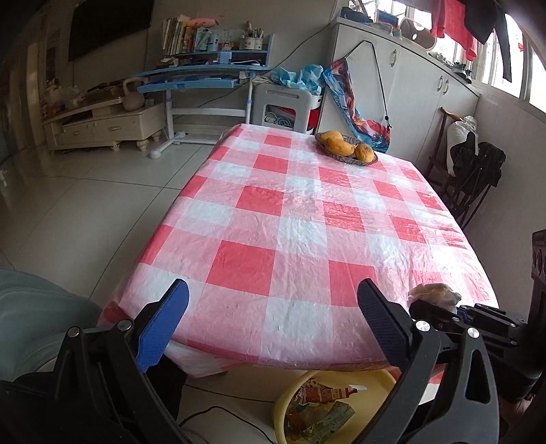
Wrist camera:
Let me know the depth of pixel x=231, y=119. 139 cm
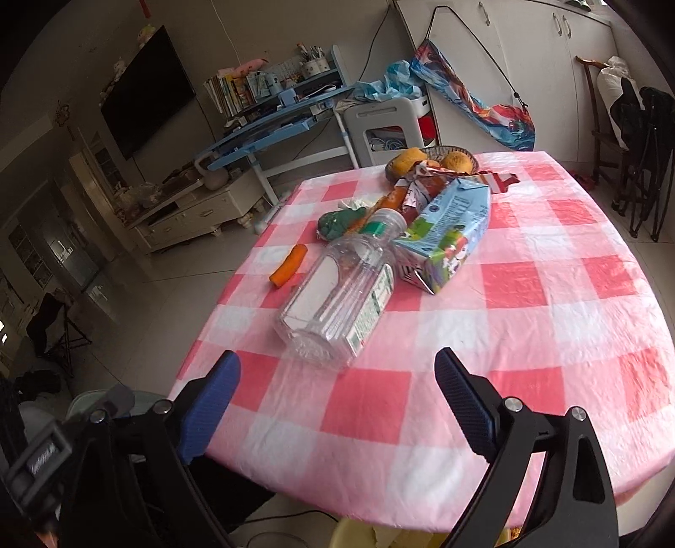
Let me know the depth of pixel x=345, y=225. 30 cm
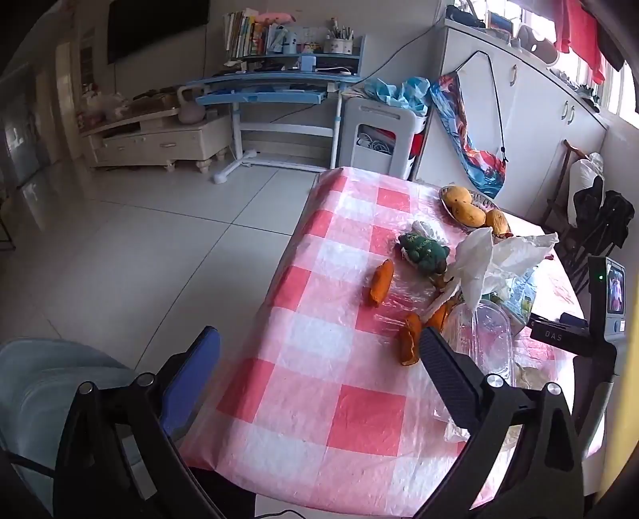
Let me know the depth of pixel x=186, y=130. 106 cm
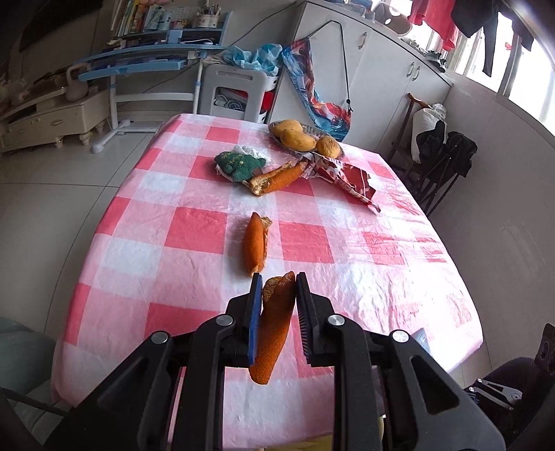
Let me know the depth of pixel x=207, y=325. 7 cm
